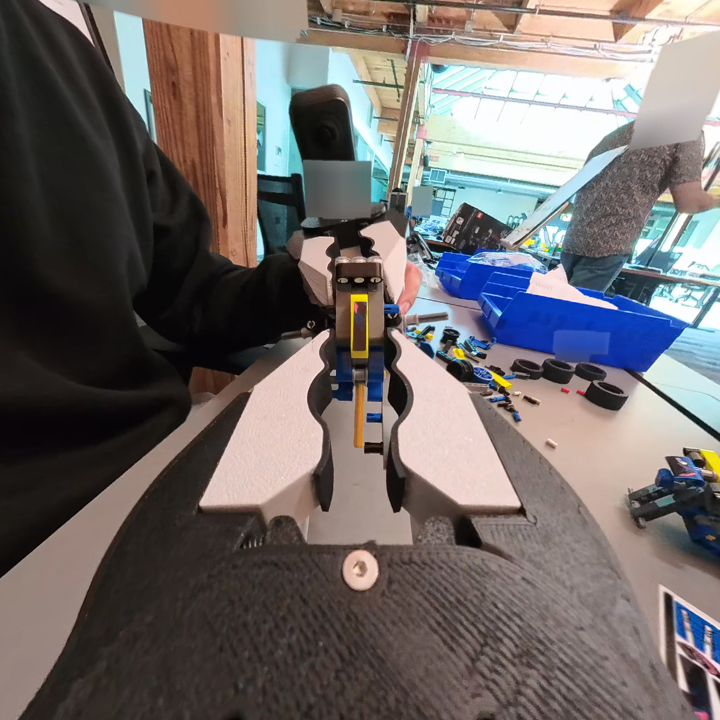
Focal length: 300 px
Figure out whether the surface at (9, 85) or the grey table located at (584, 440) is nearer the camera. The surface at (9, 85).
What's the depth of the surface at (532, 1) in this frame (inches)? Roughly 121.3 in.
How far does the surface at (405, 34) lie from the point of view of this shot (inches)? Roughly 145.2 in.
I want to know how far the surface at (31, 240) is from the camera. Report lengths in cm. Roughly 20.1 cm.
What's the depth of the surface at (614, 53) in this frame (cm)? Roughly 341.2 cm.
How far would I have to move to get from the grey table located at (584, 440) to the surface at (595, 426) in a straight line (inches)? Roughly 1.9 in.
